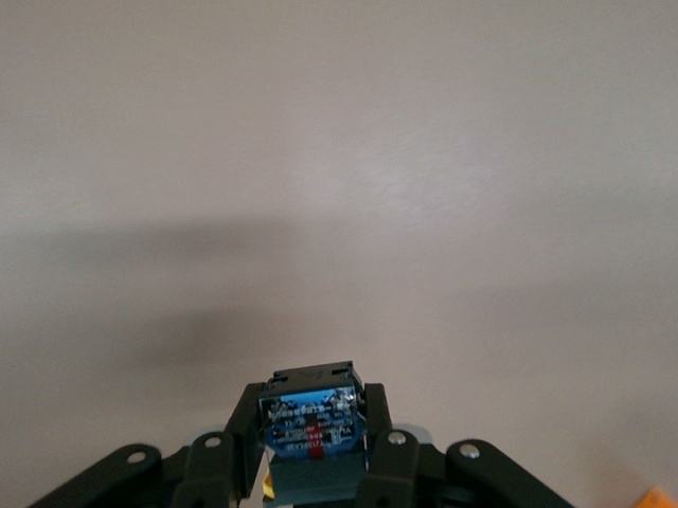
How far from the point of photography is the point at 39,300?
31.7 cm

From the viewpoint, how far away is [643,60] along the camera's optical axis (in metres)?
0.333

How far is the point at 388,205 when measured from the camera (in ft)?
1.084

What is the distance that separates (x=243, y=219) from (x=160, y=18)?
0.526 feet

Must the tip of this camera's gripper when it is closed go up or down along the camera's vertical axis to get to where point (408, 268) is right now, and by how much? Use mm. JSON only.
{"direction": "up", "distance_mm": 49}

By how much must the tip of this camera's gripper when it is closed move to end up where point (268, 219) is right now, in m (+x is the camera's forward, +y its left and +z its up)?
(0.161, 0.047, 0.088)

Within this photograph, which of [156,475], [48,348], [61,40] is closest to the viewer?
[156,475]

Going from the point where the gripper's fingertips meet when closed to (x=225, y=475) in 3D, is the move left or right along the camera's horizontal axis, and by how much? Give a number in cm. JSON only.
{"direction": "left", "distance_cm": 1.7}

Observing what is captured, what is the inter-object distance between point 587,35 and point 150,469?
406mm

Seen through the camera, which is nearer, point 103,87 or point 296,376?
point 296,376

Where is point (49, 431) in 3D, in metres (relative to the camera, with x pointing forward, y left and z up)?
(0.329, 0.237, -0.142)

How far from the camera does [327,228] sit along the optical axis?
0.329 meters

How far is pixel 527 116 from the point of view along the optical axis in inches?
13.03

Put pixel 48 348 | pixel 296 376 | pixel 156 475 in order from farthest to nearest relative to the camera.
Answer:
pixel 48 348 → pixel 296 376 → pixel 156 475

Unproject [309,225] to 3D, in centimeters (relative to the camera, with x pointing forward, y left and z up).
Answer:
(32.7, 2.5, 2.4)

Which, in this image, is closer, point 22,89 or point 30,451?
point 22,89

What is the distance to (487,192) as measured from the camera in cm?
33.6

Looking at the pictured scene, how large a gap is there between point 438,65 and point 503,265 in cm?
17.1

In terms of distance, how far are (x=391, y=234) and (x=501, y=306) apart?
114mm

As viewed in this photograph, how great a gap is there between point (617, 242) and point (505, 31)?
0.200m

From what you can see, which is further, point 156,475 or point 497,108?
point 497,108

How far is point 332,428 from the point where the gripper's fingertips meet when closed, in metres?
0.027

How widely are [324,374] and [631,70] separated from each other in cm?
36.1

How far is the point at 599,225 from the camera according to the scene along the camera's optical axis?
346mm

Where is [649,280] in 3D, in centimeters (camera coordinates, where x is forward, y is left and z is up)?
(35.6, -27.0, -2.2)

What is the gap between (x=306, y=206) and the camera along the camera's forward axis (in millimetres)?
326

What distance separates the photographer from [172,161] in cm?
31.4
